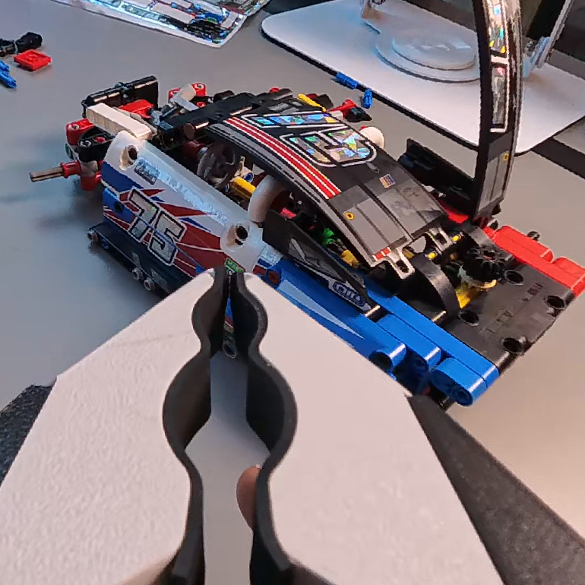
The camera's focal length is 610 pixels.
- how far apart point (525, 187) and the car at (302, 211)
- around 20.1cm
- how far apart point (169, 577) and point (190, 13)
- around 48.0cm
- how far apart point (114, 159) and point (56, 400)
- around 18.6cm
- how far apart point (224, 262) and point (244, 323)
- around 11.0cm
